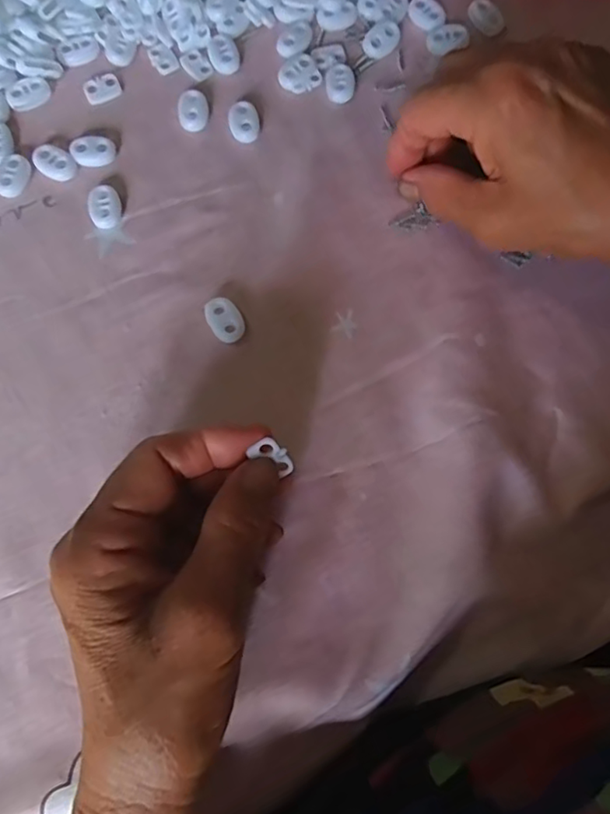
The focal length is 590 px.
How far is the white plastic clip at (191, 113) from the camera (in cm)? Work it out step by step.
Endpoints: (193, 89), (193, 132)
Real size ≈ 2.2 cm
Size in the image = 132 - 89 = 43 px
Depth = focal length · real size / size in the image = 590 · 2.2 / 43 = 30.2 cm
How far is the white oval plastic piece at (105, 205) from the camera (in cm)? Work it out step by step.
Endpoints: (104, 184), (104, 231)
Real size ≈ 2.3 cm
Size in the image = 231 - 184 = 47 px
Depth = focal length · real size / size in the image = 590 · 2.3 / 47 = 28.9 cm
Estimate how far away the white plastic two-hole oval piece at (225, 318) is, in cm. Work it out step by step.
Endpoints: (212, 298), (238, 341)
Real size ≈ 2.4 cm
Size in the image = √((238 - 212)² + (341 - 298)²) = 50 px
Depth = focal length · real size / size in the image = 590 · 2.4 / 50 = 28.3 cm
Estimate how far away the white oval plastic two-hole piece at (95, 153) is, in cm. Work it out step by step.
Endpoints: (69, 150), (116, 150)
Real size ≈ 2.4 cm
Size in the image = 116 - 69 = 47 px
Depth = focal length · real size / size in the image = 590 · 2.4 / 47 = 30.1 cm
